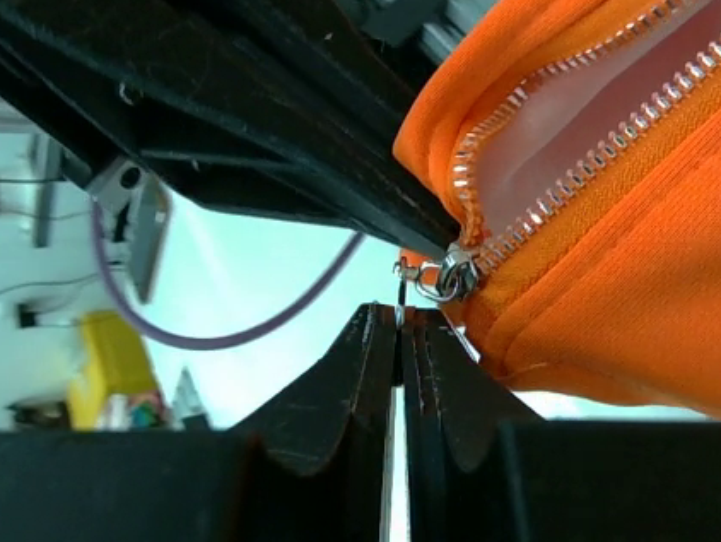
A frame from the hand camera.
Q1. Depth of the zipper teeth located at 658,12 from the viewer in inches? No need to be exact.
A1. around 4 inches

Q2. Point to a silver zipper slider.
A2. 453,272

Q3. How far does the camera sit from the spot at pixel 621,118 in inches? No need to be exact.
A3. around 5 inches

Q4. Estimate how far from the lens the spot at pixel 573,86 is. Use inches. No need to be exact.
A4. around 5 inches

